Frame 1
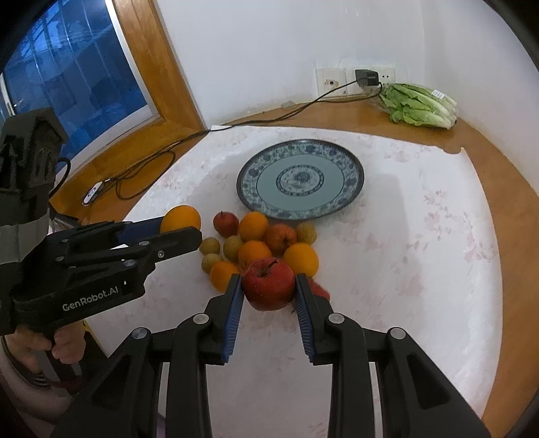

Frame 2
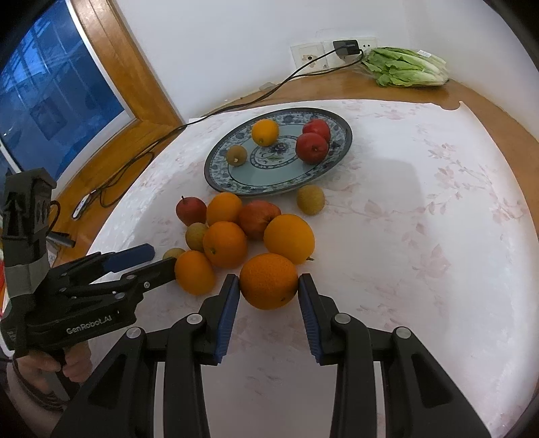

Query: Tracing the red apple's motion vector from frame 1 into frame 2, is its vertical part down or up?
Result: up
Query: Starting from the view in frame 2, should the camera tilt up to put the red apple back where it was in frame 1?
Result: yes
